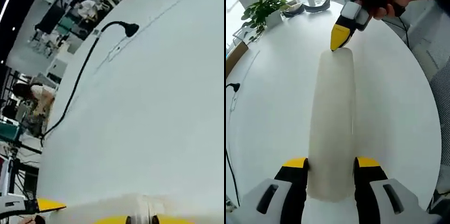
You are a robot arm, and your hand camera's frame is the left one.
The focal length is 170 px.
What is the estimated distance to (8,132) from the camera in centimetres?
161.4

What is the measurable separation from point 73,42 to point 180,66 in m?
4.327

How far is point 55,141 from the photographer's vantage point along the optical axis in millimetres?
510

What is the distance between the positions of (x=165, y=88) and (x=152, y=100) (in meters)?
0.024

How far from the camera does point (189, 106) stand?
0.161 metres

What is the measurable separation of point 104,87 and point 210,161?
0.277 m

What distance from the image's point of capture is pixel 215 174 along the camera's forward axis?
0.109 meters

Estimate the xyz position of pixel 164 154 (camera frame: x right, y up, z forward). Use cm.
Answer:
(5.2, -4.2, 16.1)

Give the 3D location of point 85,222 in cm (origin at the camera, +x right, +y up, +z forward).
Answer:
(-3.4, -11.9, 15.9)

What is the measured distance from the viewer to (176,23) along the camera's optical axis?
252 mm

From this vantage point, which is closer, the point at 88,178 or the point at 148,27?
the point at 88,178

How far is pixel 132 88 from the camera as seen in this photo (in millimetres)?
266

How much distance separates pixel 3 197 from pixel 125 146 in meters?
0.204

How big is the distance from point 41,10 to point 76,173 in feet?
20.370

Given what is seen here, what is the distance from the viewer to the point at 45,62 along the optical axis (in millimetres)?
5258

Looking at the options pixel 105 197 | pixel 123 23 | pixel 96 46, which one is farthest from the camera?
pixel 96 46

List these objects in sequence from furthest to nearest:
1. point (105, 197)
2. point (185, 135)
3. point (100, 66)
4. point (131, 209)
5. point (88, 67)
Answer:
1. point (88, 67)
2. point (100, 66)
3. point (105, 197)
4. point (185, 135)
5. point (131, 209)

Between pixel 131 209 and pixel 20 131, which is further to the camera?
pixel 20 131

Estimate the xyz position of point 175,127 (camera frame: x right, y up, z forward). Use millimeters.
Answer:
(64, -15, 164)

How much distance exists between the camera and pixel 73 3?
14.530 ft

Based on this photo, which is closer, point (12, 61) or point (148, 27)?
point (148, 27)

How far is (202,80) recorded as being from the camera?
0.527ft

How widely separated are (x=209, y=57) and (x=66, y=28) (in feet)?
14.629
